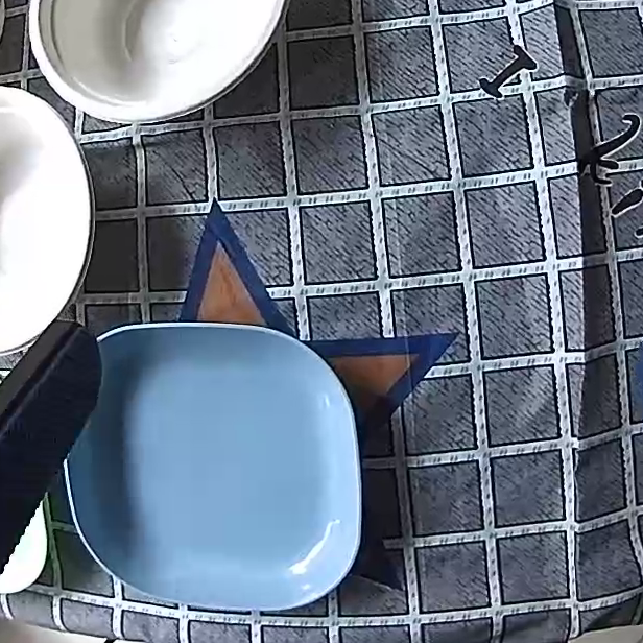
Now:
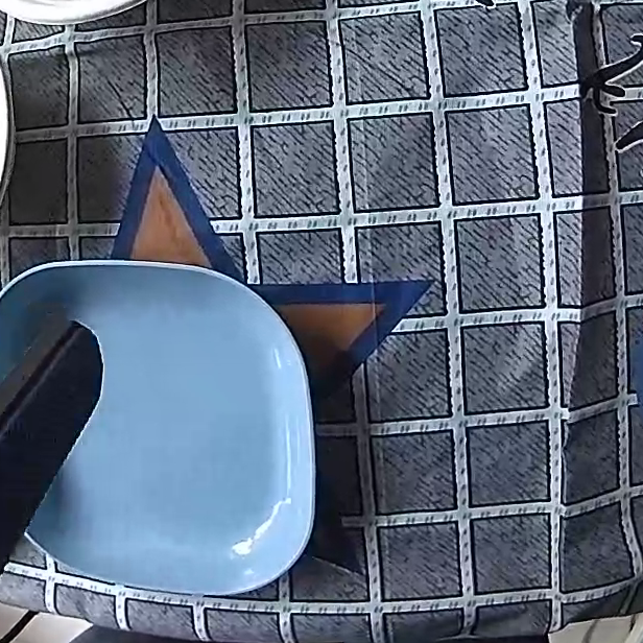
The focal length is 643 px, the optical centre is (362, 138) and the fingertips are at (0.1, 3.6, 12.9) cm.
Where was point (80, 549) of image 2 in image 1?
[148, 574]
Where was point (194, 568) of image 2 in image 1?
[253, 588]
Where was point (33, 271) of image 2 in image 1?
[110, 334]
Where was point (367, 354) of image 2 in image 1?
[403, 397]
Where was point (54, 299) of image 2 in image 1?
[128, 358]
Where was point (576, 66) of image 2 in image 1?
[574, 146]
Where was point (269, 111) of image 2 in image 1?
[314, 193]
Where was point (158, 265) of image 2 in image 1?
[217, 325]
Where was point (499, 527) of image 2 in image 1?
[521, 545]
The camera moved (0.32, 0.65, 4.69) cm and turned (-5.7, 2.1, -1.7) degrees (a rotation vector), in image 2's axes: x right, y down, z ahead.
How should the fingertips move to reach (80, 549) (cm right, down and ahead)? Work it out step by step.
Match in image 1: (148, 574)
Lens distortion: too large to triangulate
Depth ≈ 22.8 cm
Right of the camera ≈ -12.9 cm
Down from the camera ≈ 18.8 cm
From the fingertips = (right, down, depth) - fingertips = (-12.9, 18.8, 22.8) - (0.1, 3.6, 12.9) = (-13.0, 15.2, 9.9) cm
Between the fingers? no
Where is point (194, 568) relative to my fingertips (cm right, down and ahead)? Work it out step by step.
Match in image 1: (253, 588)
Lens distortion: too large to triangulate
Depth ≈ 22.8 cm
Right of the camera ≈ -7.4 cm
Down from the camera ≈ 18.8 cm
From the fingertips = (right, down, depth) - fingertips = (-7.4, 18.8, 22.8) - (0.1, 3.6, 12.9) = (-7.5, 15.2, 9.9) cm
Between the fingers? no
